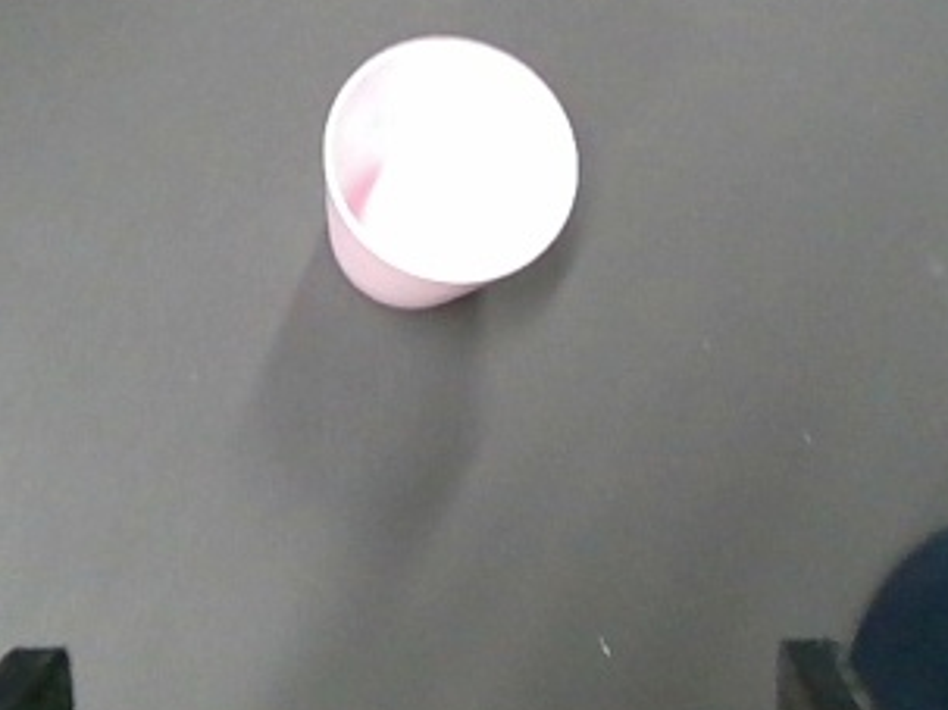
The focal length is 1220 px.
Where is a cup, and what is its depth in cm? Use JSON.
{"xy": [417, 214], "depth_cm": 43.0}
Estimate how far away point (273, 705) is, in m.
0.387
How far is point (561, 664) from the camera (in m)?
0.412
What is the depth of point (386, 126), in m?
0.397
